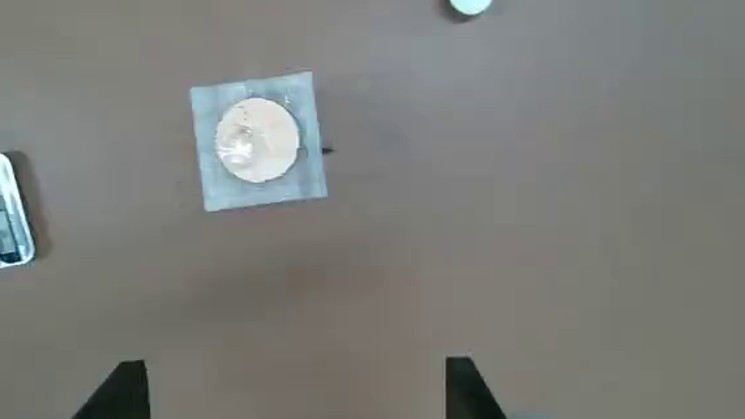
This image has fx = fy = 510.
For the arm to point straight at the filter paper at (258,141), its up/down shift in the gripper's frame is 5.7 cm up.
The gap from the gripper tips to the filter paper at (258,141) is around 36.1 cm.
